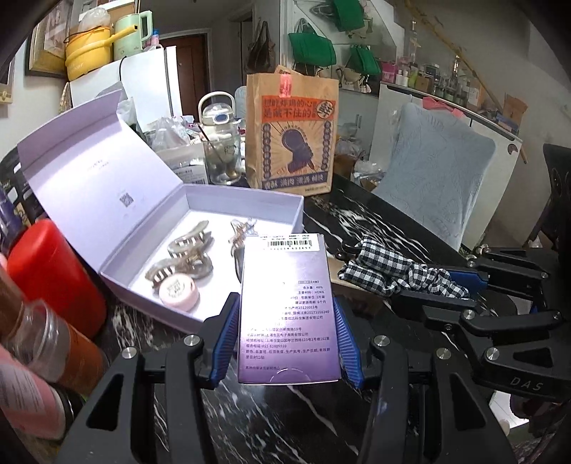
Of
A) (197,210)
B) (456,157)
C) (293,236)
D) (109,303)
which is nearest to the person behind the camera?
(293,236)

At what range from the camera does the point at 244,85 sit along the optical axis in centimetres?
244.9

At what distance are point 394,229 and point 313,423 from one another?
332 millimetres

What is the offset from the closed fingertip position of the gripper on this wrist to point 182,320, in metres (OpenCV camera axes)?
(-0.102, 0.044, 0.063)

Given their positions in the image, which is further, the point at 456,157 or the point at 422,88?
the point at 422,88

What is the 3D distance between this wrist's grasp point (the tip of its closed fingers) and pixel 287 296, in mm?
18

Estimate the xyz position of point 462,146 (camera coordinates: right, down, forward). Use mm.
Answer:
(711, -379, 598)

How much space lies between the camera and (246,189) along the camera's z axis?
0.340 meters

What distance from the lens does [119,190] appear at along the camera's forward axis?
0.846 feet

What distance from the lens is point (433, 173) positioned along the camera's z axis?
2.296 ft

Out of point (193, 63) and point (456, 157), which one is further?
point (193, 63)

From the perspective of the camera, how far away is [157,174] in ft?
1.050

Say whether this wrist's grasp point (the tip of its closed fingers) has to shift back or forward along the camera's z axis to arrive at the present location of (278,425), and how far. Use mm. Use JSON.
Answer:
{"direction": "forward", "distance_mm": 22}

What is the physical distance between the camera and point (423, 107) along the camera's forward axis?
1.067 m

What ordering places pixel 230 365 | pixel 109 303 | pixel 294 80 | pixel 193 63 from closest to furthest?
pixel 230 365, pixel 109 303, pixel 294 80, pixel 193 63

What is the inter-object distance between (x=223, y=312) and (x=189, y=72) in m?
4.030

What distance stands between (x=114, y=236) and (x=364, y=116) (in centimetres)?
233.4

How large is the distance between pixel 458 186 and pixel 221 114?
0.860 metres

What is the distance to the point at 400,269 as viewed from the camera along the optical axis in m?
0.115

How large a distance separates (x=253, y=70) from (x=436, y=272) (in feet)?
7.809

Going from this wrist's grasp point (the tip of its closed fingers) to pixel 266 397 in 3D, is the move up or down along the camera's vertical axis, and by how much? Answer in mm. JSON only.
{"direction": "down", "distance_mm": 117}

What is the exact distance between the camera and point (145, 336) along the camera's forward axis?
8.33 inches

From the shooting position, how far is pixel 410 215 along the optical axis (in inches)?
31.12

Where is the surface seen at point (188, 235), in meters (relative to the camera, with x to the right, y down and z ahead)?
(-0.134, -0.009, 0.286)

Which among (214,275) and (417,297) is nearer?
(417,297)

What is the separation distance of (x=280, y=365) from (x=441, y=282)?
0.339ft

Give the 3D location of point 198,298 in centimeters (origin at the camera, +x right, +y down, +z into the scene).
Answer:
(-10.8, 7.1, 25.4)
